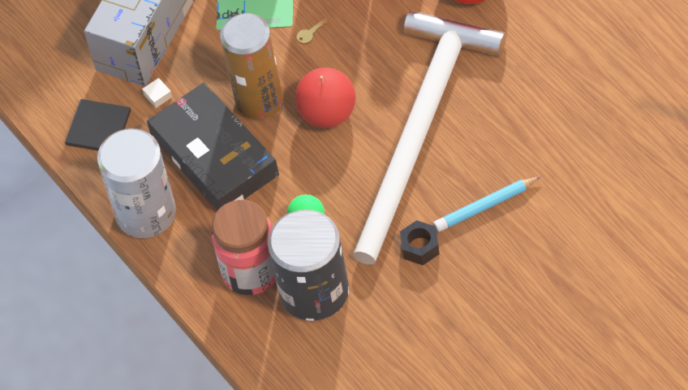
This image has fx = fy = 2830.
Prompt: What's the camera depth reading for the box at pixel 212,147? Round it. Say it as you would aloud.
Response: Ten feet

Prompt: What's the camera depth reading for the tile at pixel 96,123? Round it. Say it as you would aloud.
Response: Ten feet

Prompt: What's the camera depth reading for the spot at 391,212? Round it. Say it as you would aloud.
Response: Ten feet

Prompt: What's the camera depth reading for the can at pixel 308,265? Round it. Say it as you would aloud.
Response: Nine feet

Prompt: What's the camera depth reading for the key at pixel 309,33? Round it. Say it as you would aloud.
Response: Ten feet

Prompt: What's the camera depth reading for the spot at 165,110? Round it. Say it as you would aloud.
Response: Ten feet

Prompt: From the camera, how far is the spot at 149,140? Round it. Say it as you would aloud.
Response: Ten feet

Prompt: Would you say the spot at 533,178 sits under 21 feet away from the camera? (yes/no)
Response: Yes

